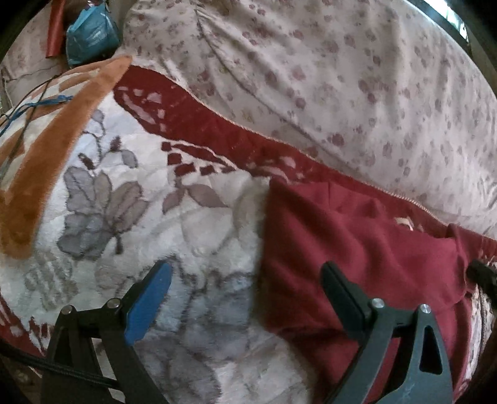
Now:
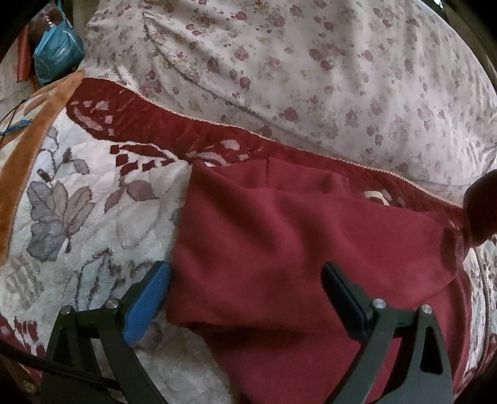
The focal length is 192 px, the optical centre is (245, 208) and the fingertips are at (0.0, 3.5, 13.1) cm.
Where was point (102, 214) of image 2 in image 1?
[161, 215]
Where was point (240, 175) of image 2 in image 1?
[311, 194]
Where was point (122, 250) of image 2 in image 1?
[194, 257]
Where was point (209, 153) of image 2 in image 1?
[274, 168]
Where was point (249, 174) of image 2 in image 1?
[317, 195]
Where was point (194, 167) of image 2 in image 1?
[273, 182]
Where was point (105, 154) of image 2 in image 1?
[156, 150]
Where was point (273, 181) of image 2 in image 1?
[333, 203]
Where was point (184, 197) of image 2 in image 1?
[264, 210]
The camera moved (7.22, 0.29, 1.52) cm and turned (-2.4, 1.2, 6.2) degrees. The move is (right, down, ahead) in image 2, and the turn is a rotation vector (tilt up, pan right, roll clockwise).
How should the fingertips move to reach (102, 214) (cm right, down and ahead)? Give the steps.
Match in image 1: (161, 215)
Lens distortion: too large to triangulate
Estimated depth ~ 17.6 cm
Right of the camera ~ -16.6 cm
Down from the camera ~ 0.7 cm
From the fingertips = (right, down, depth) - fingertips = (-16.6, 0.7, 17.6) - (0.0, 3.5, 13.1) = (-16.6, -2.8, 4.5) cm
If I closed now, would that point be between the fingertips? no
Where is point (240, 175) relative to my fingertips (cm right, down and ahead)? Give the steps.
Match in image 1: (311, 194)
Lens distortion: small
Corrected for the turn = (311, 194) rotated by (2.4, -1.2, -6.2) degrees = (305, 179)
Shift in x = 305 - 240 = 65 px
Pixels from centre = 305 - 245 = 60 px
Depth = (focal length * move right - pixels from centre * move ahead) / shift = (192 * 7.22 - 60 * 1.52) / 65 = (1386.24 - 91.2) / 65 = 1295.04 / 65 = 19.9 cm
Right of the camera = (x - centre x) * depth / focal length = (240 - 245) * 19.9 / 192 = -0.5 cm
Down from the camera = (y - centre y) * depth / focal length = (175 - 208) * 19.9 / 192 = -3.4 cm
From the fingertips = (right, down, depth) - fingertips = (-0.5, -3.4, 19.9) - (0.0, 3.5, 13.1) = (-0.5, -6.9, 6.8) cm
If I closed now, would that point be between the fingertips? no
